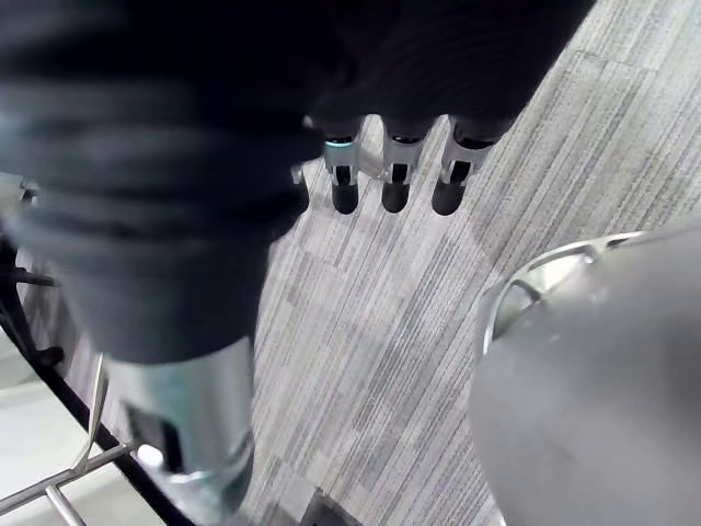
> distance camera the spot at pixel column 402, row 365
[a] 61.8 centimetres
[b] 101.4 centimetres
[a] 61.8 centimetres
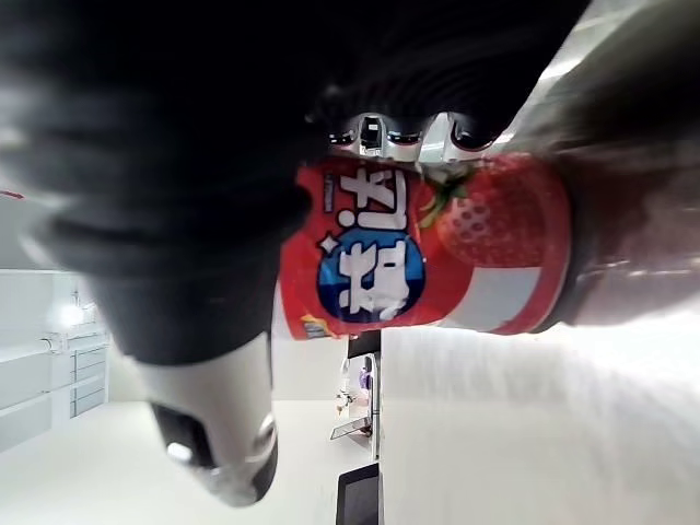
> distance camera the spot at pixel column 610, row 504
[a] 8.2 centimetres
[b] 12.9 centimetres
[a] 8.2 centimetres
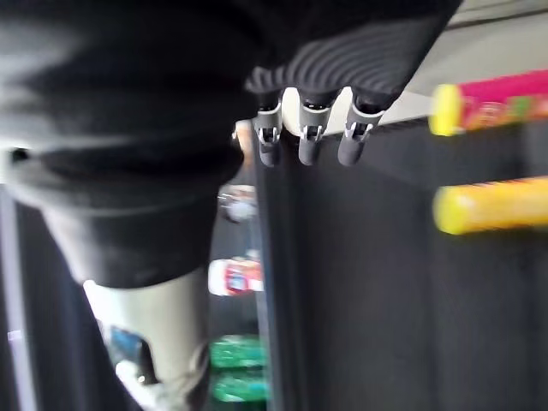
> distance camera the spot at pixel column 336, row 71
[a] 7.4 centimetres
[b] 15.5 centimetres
[a] 7.4 centimetres
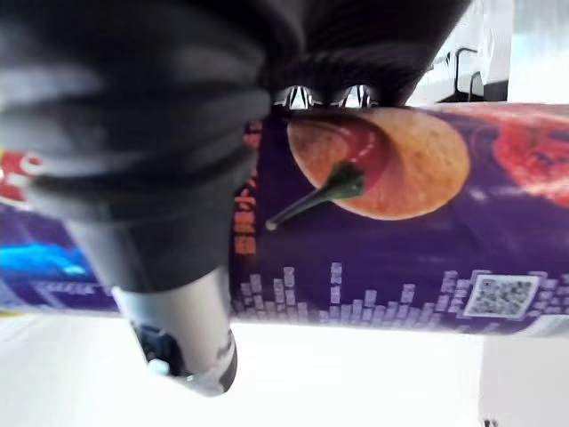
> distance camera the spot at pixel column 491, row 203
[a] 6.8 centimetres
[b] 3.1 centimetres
[a] 6.8 centimetres
